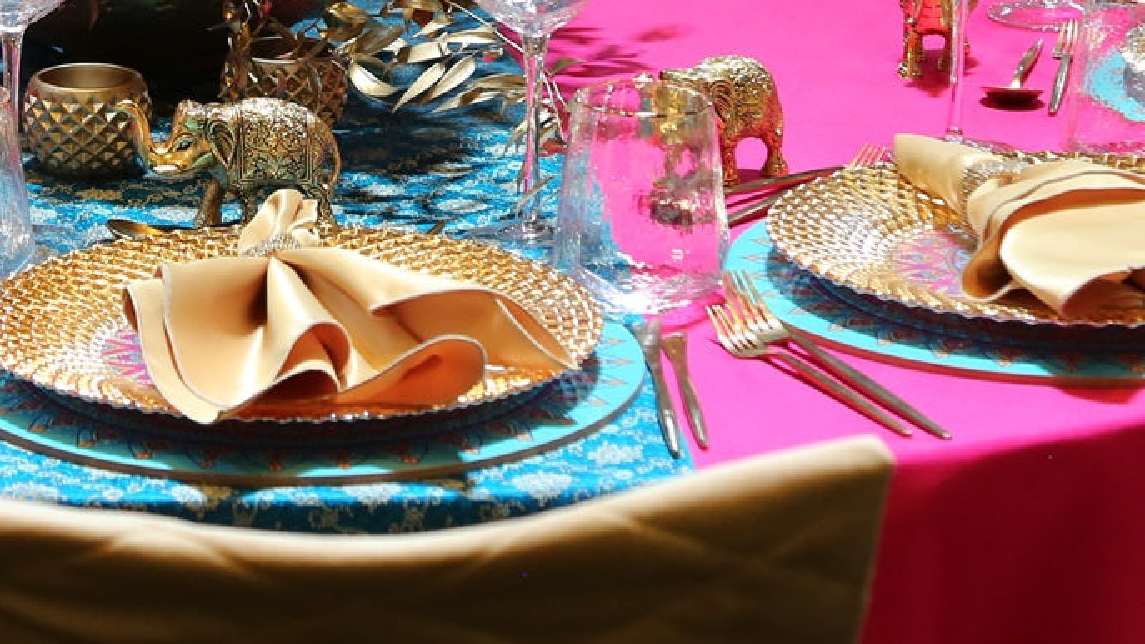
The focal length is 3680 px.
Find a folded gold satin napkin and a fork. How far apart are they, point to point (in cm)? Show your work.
Folded gold satin napkin: at (320, 326), depth ≈ 180.1 cm
Fork: at (814, 352), depth ≈ 189.1 cm
Gap in the image plane ≈ 25.6 cm
Depth gap = 189.1 − 180.1 = 9.0 cm
Distance = √(gap in the image plane² + depth gap²) = √(25.6² + 9.0²) = 27.1 cm
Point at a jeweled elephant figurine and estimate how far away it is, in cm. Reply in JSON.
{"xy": [242, 152], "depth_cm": 204.9}
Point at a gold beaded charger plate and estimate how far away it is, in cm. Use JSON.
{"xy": [107, 362], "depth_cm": 185.5}
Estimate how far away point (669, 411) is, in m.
1.827
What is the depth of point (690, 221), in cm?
189.2
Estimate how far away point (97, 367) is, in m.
1.848
